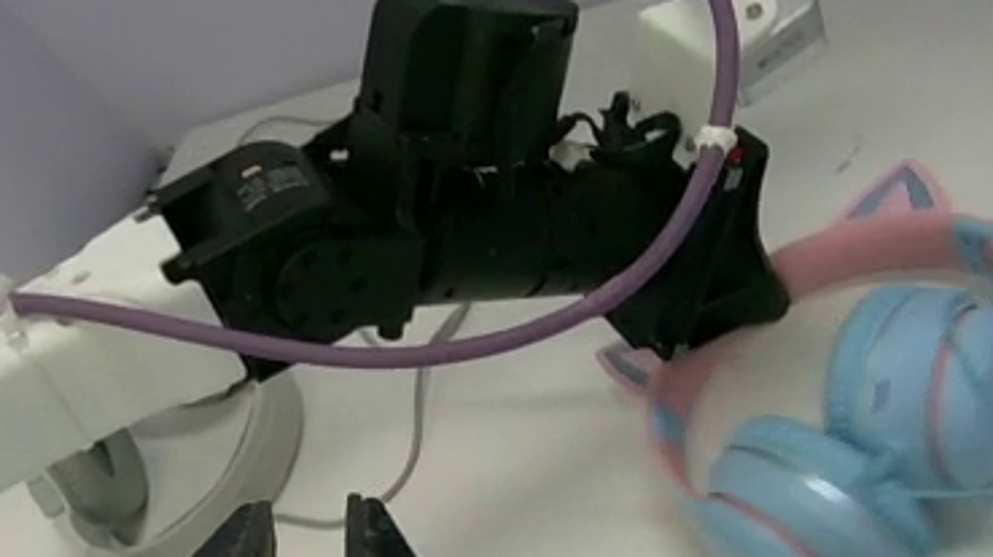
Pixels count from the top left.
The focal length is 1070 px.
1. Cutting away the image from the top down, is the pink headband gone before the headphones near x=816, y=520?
yes
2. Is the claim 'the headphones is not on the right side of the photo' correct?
no
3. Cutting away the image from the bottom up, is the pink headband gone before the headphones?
no
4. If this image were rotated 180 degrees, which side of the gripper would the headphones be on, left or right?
left
